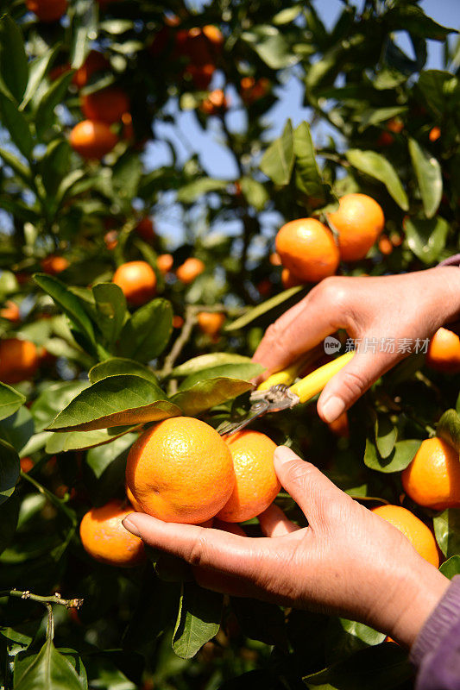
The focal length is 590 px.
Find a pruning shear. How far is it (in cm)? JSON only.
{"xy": [286, 392], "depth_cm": 37.3}
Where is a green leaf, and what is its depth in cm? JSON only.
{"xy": [115, 405], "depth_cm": 30.8}
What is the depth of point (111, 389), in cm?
31.0
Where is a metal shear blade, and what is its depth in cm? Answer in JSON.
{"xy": [262, 406], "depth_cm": 36.4}
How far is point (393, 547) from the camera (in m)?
0.294
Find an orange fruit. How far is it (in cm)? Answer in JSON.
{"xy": [180, 471], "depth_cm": 30.1}
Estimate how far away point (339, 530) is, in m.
0.301
